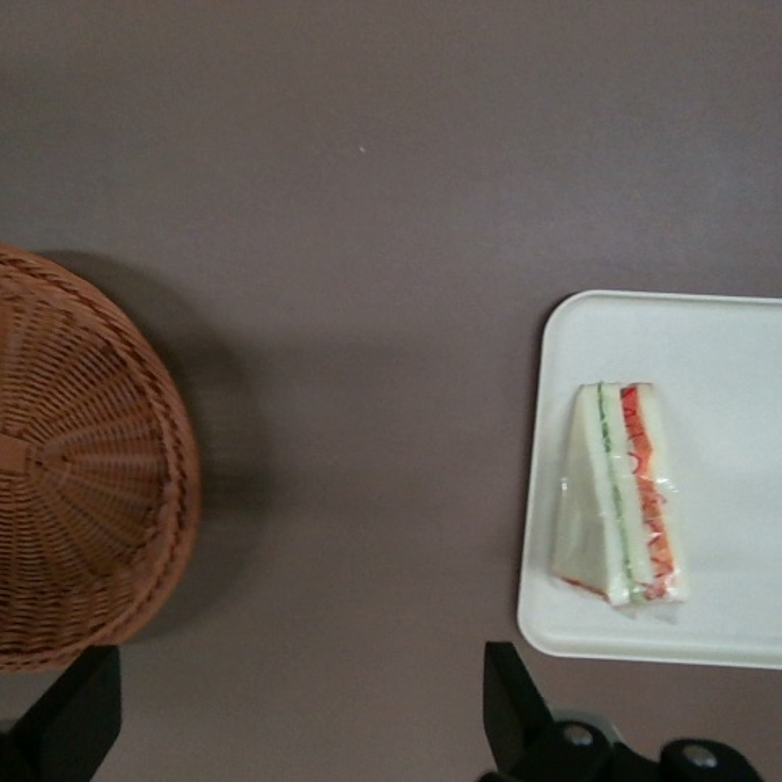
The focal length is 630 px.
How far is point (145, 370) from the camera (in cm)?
38.8
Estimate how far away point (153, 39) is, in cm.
40.2
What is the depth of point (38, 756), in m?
0.101
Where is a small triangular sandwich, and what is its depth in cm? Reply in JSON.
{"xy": [618, 546], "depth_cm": 39.1}
